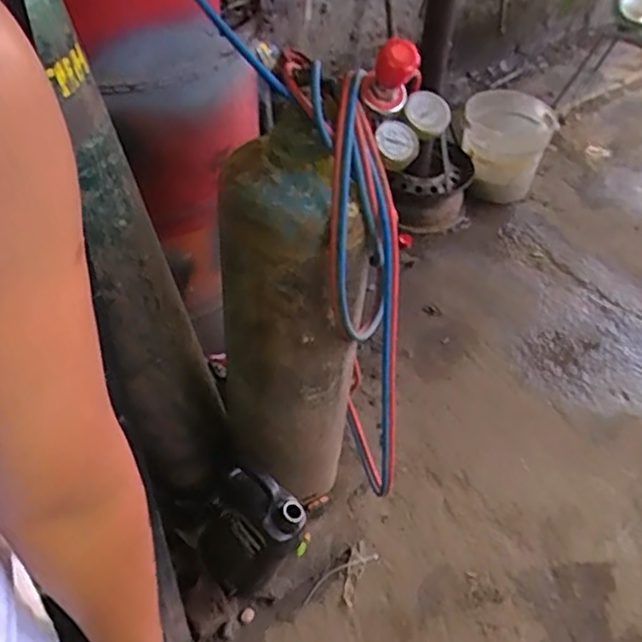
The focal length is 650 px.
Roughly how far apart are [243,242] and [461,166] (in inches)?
56.72

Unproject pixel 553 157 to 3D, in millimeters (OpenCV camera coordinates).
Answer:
(936, -658, 2634)

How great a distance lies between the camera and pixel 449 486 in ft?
5.314

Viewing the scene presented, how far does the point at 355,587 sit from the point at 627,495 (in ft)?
2.352

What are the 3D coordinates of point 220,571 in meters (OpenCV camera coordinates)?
(-0.201, 0.504, 1.313)

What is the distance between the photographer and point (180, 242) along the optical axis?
54.41 inches

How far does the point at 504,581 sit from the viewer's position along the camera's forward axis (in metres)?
1.436

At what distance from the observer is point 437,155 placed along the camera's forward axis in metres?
2.182

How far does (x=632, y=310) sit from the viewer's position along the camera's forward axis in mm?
2078

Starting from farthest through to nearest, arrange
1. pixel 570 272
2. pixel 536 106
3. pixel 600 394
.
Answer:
pixel 536 106 → pixel 570 272 → pixel 600 394

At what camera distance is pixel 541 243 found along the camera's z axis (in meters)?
2.247

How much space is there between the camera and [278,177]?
3.145 ft

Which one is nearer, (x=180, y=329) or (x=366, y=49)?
(x=180, y=329)

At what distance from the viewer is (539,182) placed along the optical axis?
2637mm

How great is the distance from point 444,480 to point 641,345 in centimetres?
79.6

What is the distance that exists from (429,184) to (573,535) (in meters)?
1.193

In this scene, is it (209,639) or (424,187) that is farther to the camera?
(424,187)

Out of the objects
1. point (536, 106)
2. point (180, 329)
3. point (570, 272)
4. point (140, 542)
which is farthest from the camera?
point (536, 106)

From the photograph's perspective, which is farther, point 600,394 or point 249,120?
point 600,394

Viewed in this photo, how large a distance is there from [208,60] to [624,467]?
135.6 cm

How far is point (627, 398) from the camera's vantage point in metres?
1.788

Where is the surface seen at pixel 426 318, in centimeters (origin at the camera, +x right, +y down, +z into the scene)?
(32.6, -0.9, 202.7)

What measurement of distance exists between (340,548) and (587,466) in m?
0.655
